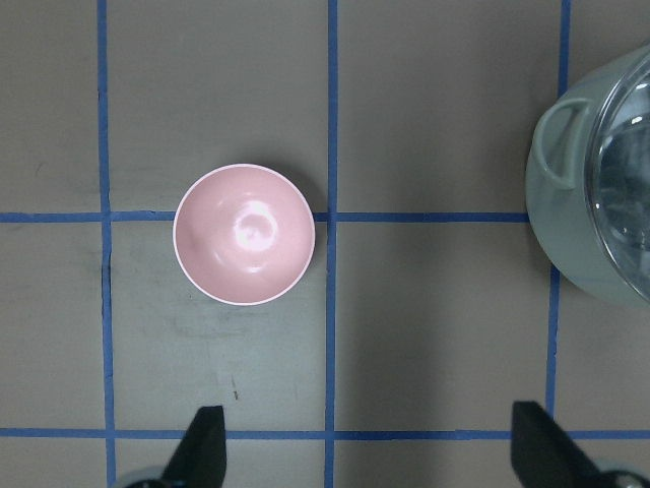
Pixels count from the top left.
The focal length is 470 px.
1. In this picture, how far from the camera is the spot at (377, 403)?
That's 51.2 cm.
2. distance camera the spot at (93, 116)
The depth is 49.3 cm.
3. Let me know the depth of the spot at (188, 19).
Maybe 48.6 cm.
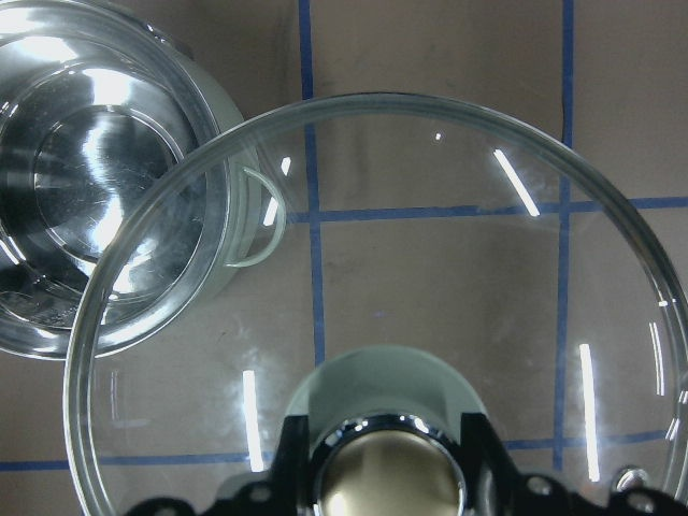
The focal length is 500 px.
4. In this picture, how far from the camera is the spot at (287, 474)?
That's 11.9 cm.
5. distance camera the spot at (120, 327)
The depth is 35.2 cm.
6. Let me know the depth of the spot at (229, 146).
Maybe 19.9 cm.
